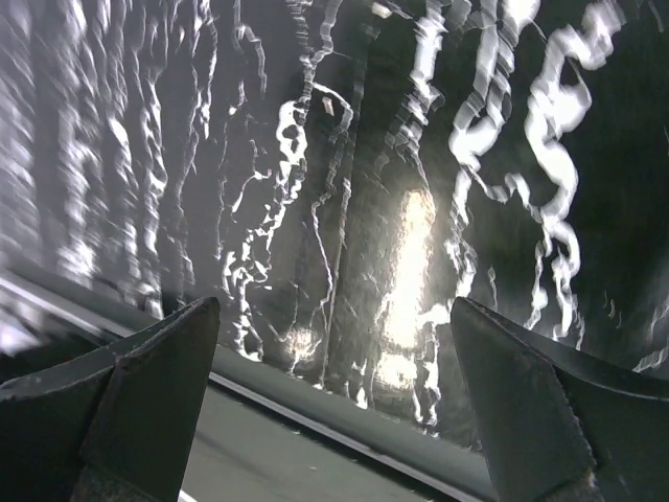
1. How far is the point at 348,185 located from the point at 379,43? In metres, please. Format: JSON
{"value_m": 0.090}
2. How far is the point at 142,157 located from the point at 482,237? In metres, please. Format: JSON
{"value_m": 0.321}
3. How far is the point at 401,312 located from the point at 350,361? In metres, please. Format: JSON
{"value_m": 0.055}
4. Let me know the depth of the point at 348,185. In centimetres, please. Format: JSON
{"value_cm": 27.4}
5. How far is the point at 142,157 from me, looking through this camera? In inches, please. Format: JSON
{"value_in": 15.2}
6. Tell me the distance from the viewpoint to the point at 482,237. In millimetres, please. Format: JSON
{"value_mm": 232}
